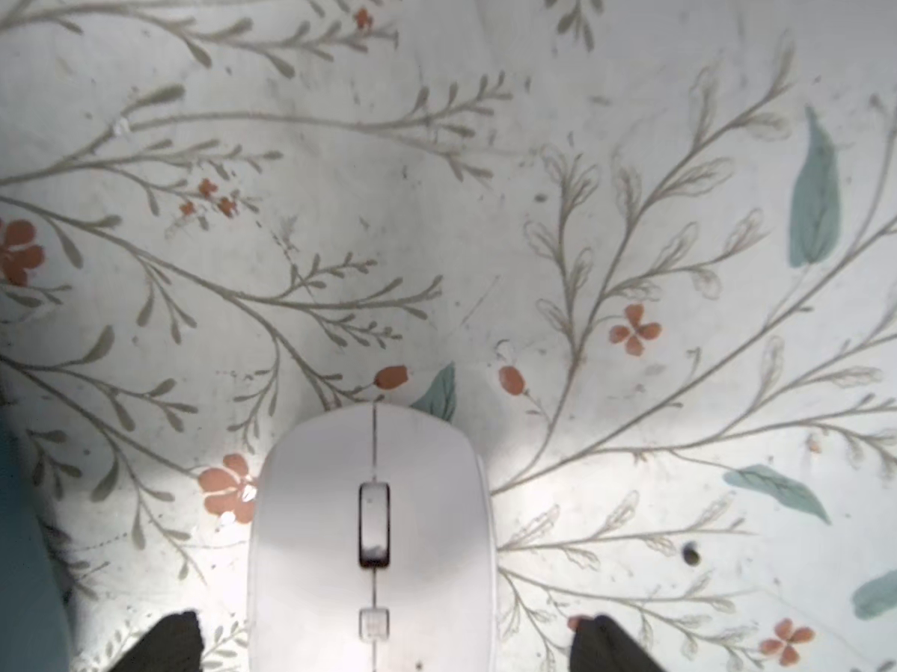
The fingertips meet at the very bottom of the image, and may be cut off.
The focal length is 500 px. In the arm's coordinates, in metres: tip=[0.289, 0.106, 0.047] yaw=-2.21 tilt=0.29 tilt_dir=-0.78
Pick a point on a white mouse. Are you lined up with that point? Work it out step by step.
White mouse: at (372, 537)
Going straight down, the gripper lands at: (392, 588)
Offset right in the image ≈ -0.004 m
Offset up in the image ≈ 0.009 m
Image right, in the arm's axes = (cos(yaw), sin(yaw)) = (cos(-2.21), sin(-2.21)) = (-0.597, -0.803)
Image up, in the arm's axes = (-sin(yaw), cos(yaw)) = (0.803, -0.597)
Move = offset right · image right + offset up · image up = -0.004 · (-0.597, -0.803) + 0.009 · (0.803, -0.597) = (0.010, -0.002) m
Target = tip + move = (0.289, 0.106) + (0.010, -0.002) = (0.299, 0.104) m
Length of the move = √(0.010² + (-0.002)²) = 0.010 m
Lined up (within 0.02 m)? 0.010 < 0.02, so yes
